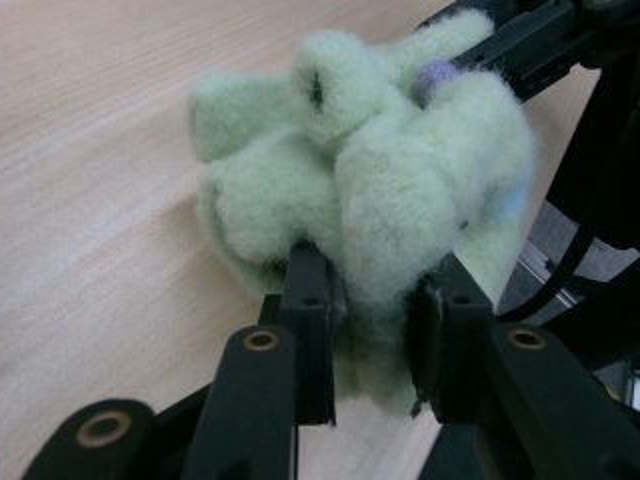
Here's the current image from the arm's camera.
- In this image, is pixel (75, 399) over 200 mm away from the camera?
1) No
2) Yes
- 1) No
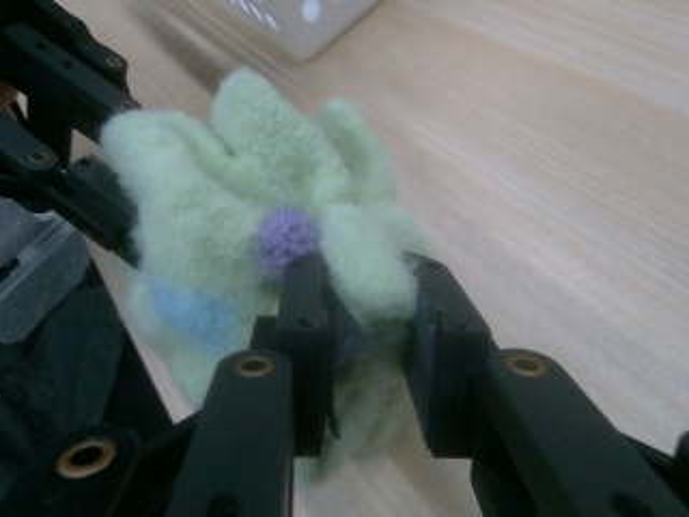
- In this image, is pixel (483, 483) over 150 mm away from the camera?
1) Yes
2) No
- 2) No
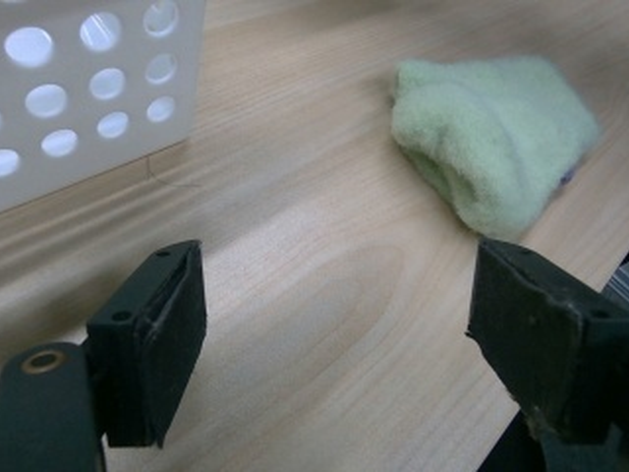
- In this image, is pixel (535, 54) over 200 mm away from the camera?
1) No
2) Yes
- 2) Yes
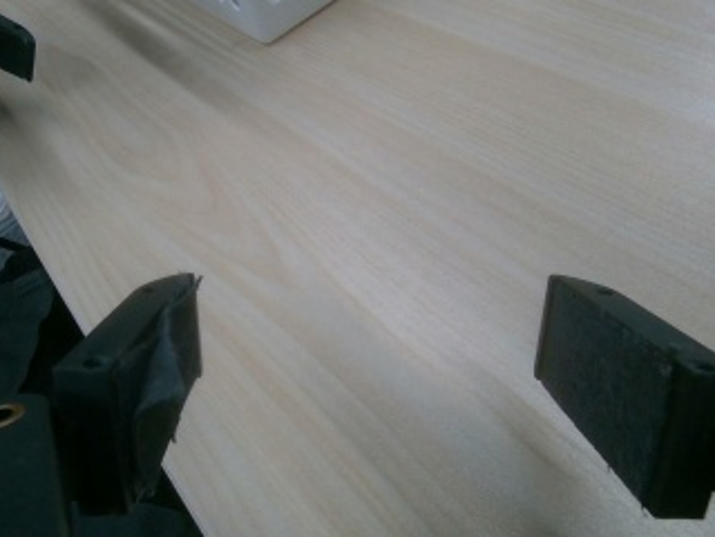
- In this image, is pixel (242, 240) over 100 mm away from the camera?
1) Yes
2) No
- 1) Yes
